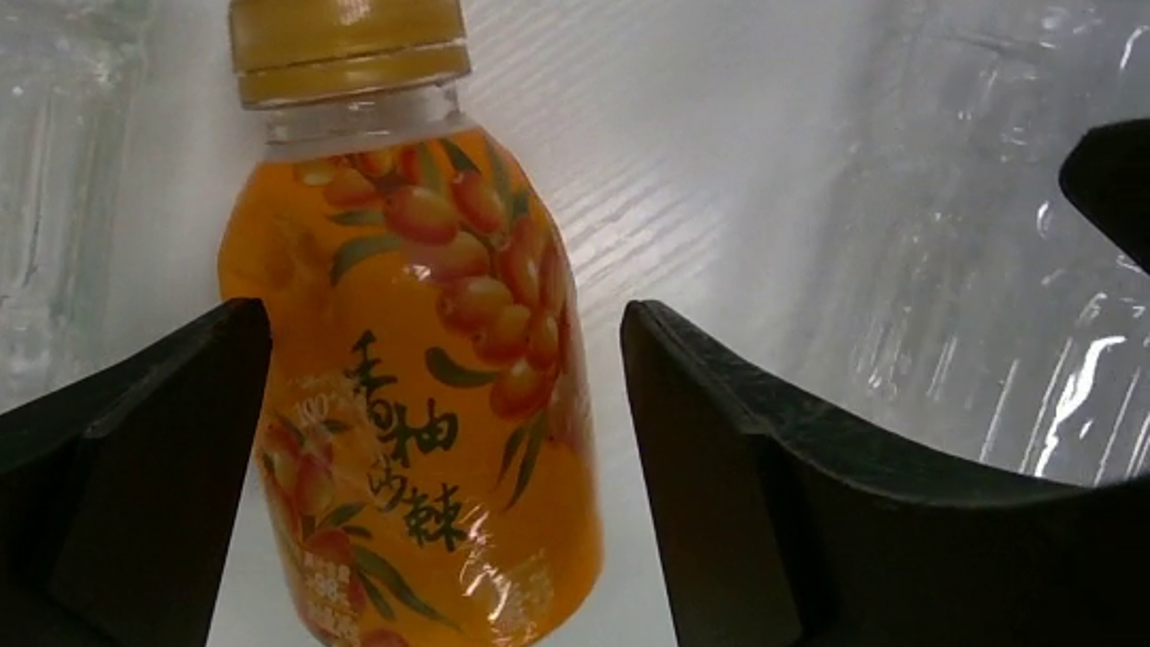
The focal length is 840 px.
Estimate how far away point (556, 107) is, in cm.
17.8
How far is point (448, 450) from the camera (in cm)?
12.8
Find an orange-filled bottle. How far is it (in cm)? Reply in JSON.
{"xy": [416, 407], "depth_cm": 12.7}
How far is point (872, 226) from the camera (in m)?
0.198
